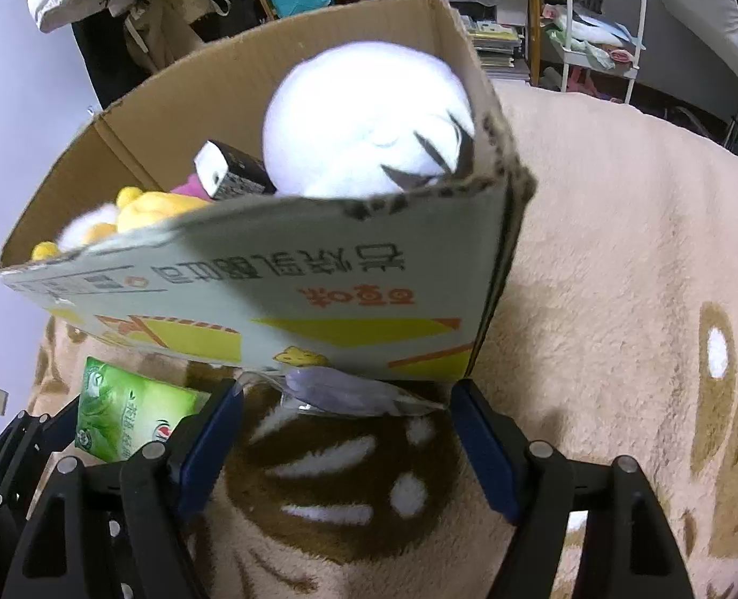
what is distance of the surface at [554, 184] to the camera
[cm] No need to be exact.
17 centimetres
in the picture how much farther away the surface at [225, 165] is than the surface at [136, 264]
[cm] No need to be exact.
7 centimetres
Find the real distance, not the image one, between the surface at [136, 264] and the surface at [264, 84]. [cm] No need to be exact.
14 centimetres
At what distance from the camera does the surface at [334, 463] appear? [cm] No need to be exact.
14 centimetres
